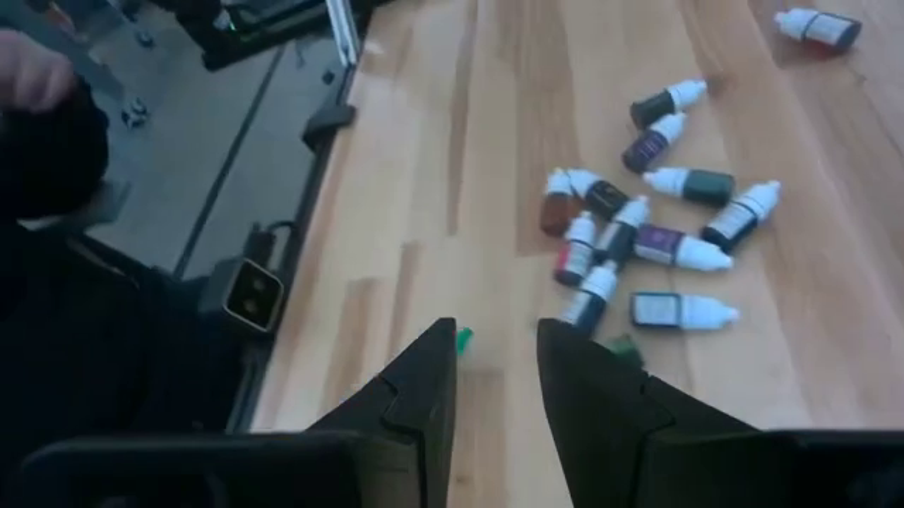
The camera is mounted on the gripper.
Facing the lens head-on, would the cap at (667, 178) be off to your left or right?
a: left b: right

a

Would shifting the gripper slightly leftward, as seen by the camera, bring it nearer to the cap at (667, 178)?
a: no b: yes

a

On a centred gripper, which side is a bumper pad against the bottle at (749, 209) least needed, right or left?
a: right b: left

b

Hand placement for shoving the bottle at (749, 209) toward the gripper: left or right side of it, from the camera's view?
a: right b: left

a

